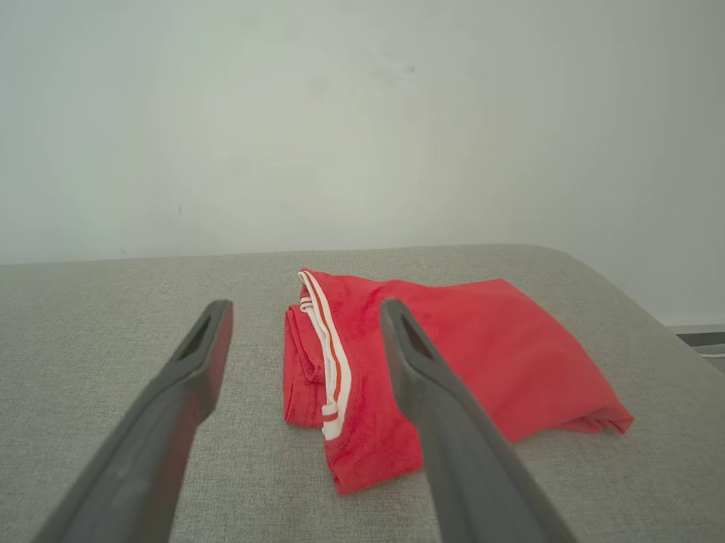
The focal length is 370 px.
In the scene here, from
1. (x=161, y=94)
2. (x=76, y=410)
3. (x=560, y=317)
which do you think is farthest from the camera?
(x=161, y=94)

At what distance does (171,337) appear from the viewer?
0.970 feet

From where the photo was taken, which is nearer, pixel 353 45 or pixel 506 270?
pixel 506 270

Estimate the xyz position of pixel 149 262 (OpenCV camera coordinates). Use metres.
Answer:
(-0.263, -0.011, 0.429)

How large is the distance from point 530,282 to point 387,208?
0.892 feet

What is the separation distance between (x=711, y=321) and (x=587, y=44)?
662 millimetres

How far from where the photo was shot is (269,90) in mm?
514

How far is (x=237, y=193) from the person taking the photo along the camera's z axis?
1.899ft

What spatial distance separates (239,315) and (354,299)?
0.357 ft

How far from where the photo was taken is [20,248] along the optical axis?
0.576 metres

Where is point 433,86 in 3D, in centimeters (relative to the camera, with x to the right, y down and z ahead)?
(9.9, -26.4, 53.9)

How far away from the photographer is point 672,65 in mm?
561

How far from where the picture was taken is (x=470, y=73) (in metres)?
0.537

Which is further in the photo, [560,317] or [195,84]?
[195,84]

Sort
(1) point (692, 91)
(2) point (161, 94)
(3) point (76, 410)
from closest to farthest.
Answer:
(3) point (76, 410) → (2) point (161, 94) → (1) point (692, 91)

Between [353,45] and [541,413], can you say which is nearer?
[541,413]

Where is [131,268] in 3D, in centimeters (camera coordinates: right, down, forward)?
(-27.5, -0.3, 40.9)

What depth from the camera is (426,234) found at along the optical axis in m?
0.653

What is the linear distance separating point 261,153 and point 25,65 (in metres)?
0.355

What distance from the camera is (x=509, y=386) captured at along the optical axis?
9.79 inches

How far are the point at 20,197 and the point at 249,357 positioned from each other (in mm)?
571

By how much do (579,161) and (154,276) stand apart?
0.640 meters

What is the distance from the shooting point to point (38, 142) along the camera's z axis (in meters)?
0.501
